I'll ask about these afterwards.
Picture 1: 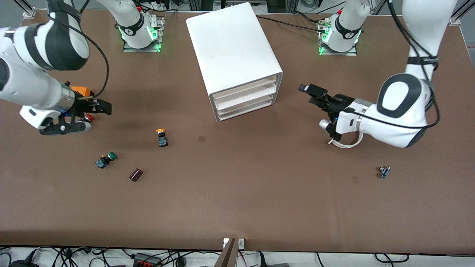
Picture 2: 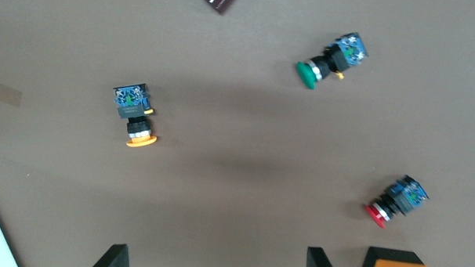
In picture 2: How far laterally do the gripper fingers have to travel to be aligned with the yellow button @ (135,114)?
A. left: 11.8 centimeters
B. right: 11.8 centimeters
A.
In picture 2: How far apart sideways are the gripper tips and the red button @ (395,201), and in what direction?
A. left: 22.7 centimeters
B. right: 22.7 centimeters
B.
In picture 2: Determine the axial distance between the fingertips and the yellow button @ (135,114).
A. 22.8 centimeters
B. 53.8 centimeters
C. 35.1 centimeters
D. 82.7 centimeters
A.
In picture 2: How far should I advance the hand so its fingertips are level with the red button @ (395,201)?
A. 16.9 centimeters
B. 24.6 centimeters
B.
